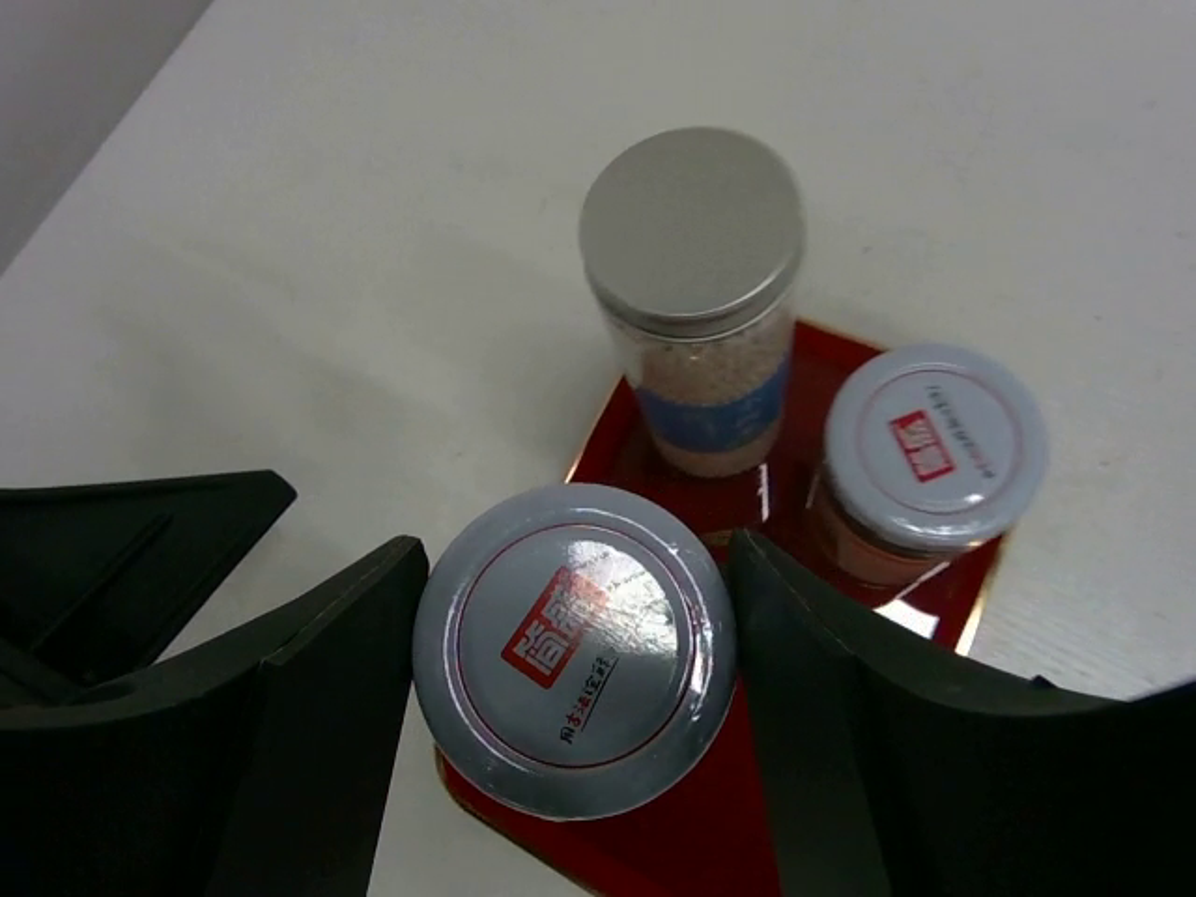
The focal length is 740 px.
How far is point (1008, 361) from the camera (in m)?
0.312
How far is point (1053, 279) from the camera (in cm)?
31.9
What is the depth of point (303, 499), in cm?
36.0
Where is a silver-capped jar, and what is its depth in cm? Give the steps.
Pixel: (692, 219)
Edge pixels: (598, 301), (789, 301)
Size in the image = 789 - 598 = 191 px
Physical size ≈ 5.0 cm
Depth = focal length × physical size / size in the image = 740 × 5.0 / 191 = 19.4 cm
